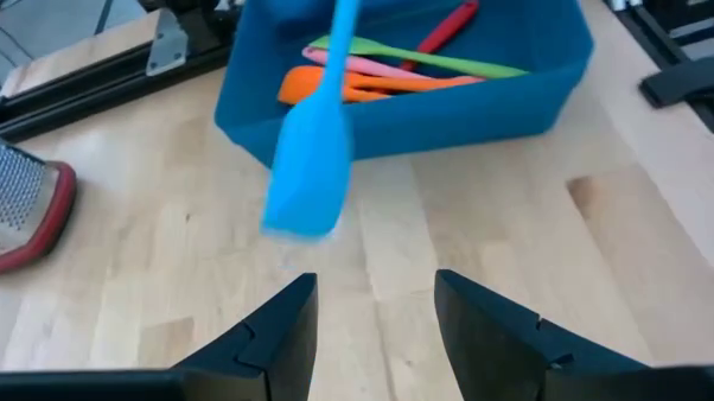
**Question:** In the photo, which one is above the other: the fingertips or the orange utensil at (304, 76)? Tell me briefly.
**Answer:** The orange utensil at (304, 76) appears above the fingertips in the photo.

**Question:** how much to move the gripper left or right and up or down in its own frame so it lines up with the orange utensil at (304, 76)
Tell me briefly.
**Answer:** It's 4 centimeters to the left and 6 centimeters up.

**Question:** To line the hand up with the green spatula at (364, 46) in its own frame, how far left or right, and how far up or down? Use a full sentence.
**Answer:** The gripper should go 1 centimeter to the right and 8 centimeters up.

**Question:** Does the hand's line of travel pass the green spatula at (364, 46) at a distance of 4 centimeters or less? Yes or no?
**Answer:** no

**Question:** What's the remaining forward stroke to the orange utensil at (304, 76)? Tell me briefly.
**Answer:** About 26 centimeters, forward only.

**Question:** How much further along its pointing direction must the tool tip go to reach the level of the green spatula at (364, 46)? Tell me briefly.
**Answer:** Looks like 29 centimeters.

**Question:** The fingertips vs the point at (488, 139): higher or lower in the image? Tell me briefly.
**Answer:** In the image, the fingertips appear lower than the point at (488, 139).

